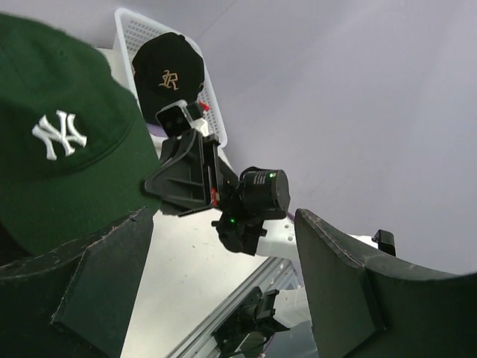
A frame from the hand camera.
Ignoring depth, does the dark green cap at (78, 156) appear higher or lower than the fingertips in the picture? Higher.
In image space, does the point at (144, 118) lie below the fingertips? No.
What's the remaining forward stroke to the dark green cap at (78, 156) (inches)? Around 3.4 in.
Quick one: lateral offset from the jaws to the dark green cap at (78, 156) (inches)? 4.8 in left.
